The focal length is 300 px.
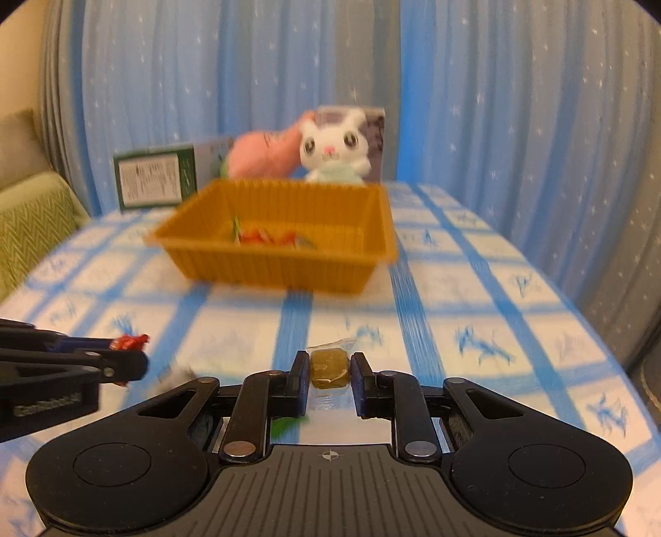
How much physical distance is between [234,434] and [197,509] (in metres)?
0.024

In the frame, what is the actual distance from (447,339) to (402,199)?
436 mm

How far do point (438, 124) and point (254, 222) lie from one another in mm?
579

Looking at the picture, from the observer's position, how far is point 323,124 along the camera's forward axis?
55.1 cm

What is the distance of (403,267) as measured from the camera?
15.42 inches

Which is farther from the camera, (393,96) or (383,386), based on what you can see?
(393,96)

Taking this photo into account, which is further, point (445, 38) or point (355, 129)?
point (445, 38)

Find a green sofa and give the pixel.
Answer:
(32, 223)

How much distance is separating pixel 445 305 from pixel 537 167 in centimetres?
61.5

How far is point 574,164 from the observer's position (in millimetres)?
631

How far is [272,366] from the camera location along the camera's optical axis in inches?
9.86

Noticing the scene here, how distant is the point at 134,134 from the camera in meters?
0.923

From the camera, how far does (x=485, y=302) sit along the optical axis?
1.086 feet

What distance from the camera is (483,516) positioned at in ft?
0.118

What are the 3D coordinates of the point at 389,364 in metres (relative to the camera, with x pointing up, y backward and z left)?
(-0.067, -0.255, -0.051)

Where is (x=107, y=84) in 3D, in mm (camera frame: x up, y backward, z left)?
(834, -816, 921)

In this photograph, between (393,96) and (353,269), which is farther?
(393,96)

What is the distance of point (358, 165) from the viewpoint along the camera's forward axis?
1.695 feet
